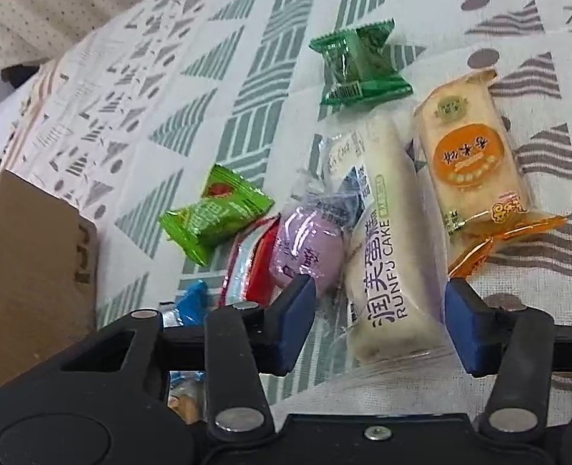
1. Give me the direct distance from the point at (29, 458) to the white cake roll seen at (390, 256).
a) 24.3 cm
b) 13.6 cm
b
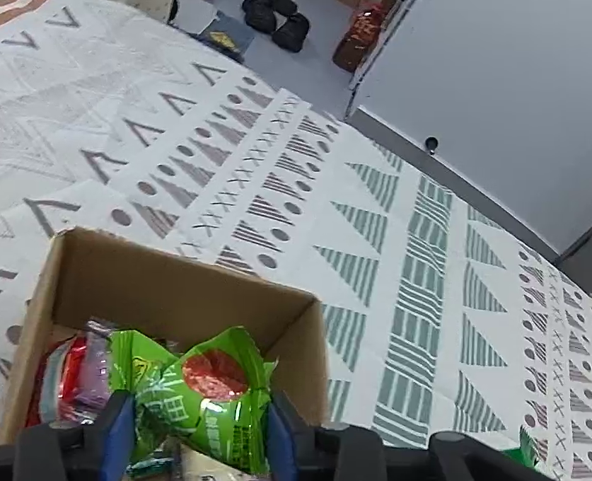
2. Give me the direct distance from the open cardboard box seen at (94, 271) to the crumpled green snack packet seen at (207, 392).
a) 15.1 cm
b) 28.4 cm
a
